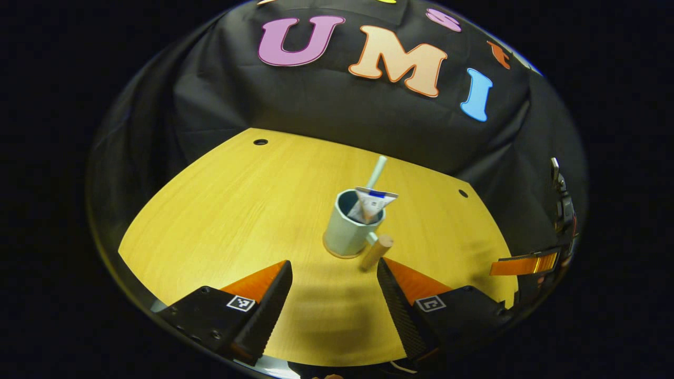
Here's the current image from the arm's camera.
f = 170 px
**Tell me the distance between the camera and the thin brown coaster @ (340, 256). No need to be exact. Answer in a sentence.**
The distance between the lens and the thin brown coaster @ (340, 256) is 28 cm.

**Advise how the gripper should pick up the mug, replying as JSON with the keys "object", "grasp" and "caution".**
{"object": "mug", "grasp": "close the jaws gently around the handle or the body", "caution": "keep it upright so the items inside don't fall out"}

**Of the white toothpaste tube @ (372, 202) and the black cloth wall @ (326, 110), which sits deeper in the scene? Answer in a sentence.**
Between the white toothpaste tube @ (372, 202) and the black cloth wall @ (326, 110), the greater distance from the camera belongs to the black cloth wall.

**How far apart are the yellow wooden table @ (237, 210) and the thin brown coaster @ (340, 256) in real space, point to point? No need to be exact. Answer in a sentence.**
Measured in 3D, the distance from the yellow wooden table @ (237, 210) to the thin brown coaster @ (340, 256) is 23 cm.

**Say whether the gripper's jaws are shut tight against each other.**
No, they're open.

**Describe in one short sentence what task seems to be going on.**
The gripper seems to be reaching for a mug with items in it on a table.

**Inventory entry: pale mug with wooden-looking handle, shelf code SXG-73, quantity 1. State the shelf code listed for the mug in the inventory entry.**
The mug's shelf code is SXG-73.

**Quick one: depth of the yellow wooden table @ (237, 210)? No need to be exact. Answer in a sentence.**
The estimated depth of the yellow wooden table @ (237, 210) from the camera is 30 cm.

